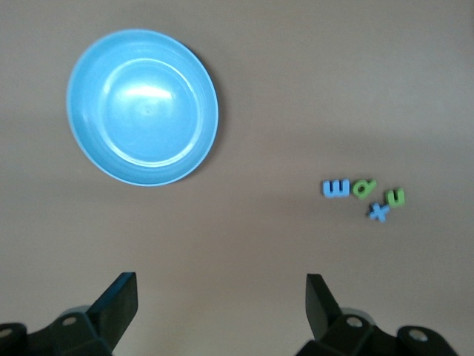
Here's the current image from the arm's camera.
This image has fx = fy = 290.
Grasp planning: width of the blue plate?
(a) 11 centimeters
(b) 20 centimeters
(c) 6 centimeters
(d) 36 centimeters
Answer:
b
